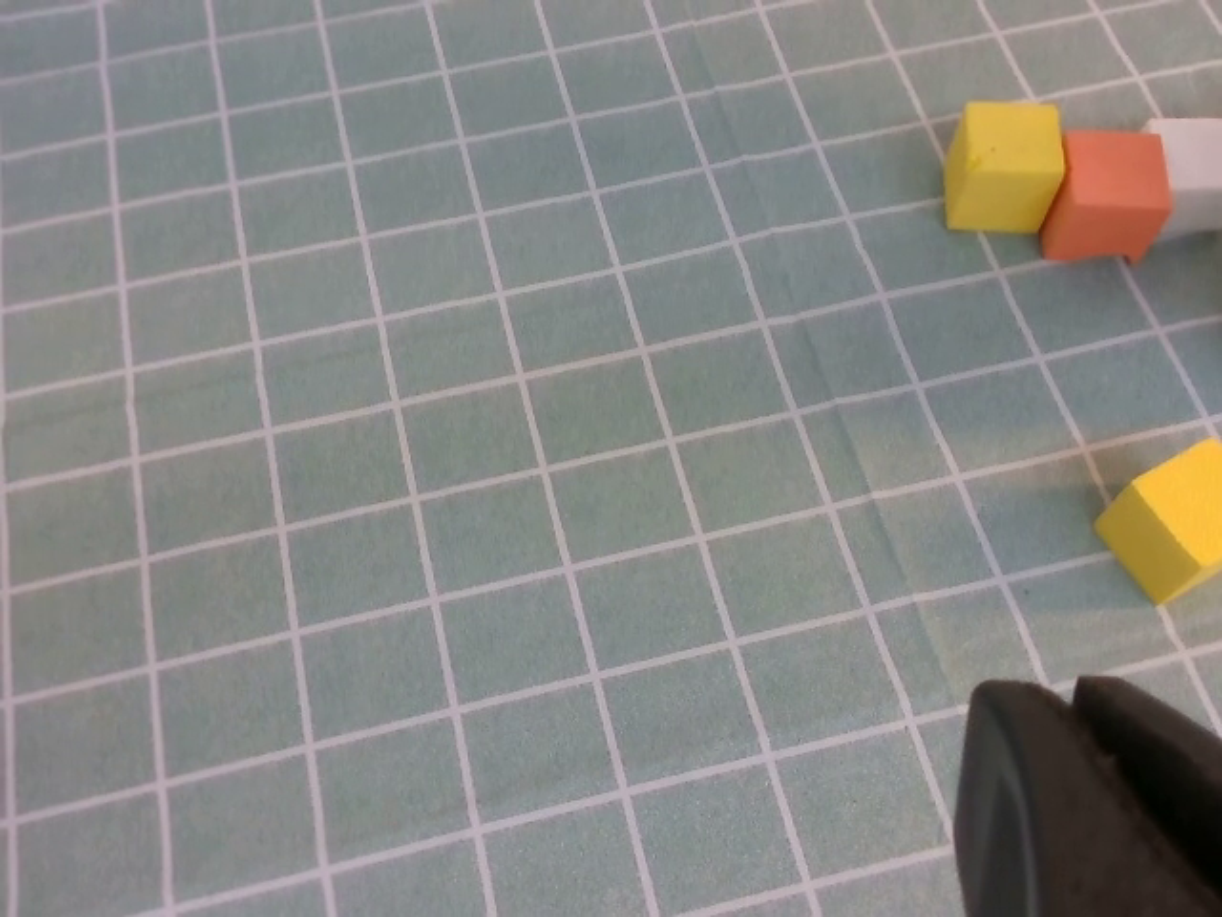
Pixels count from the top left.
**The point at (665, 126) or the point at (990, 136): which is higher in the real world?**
the point at (990, 136)

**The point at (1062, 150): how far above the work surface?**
3.8 centimetres

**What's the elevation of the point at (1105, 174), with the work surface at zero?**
3.8 centimetres

